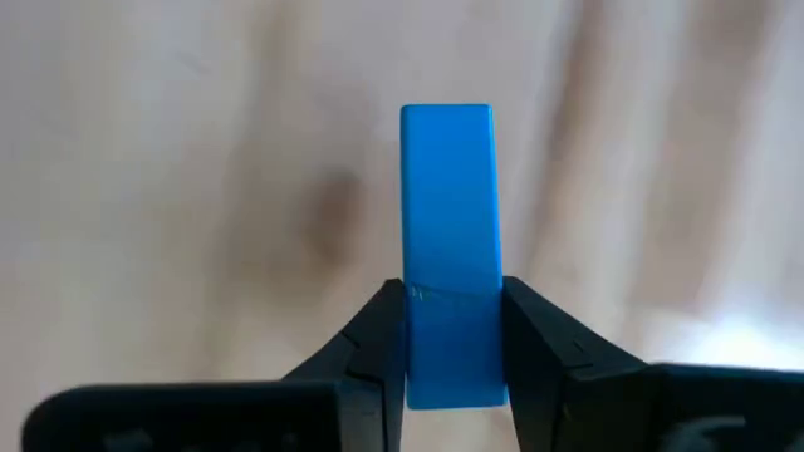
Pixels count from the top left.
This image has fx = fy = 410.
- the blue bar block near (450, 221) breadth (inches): 0.8
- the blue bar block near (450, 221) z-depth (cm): 9.5
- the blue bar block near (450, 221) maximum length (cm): 6.9
